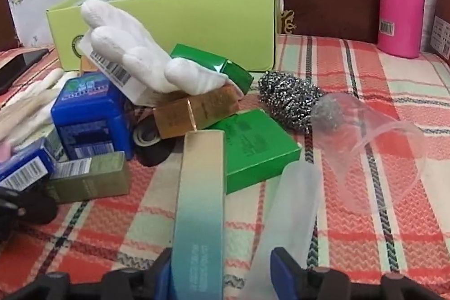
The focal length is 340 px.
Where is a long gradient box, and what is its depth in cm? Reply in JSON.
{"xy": [198, 237], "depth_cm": 13.6}
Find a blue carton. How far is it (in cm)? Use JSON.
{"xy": [88, 110], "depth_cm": 21.9}
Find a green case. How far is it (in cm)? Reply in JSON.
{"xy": [258, 149], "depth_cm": 23.2}
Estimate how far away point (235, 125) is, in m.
0.251
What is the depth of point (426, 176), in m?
0.229
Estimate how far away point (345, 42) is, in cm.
42.0
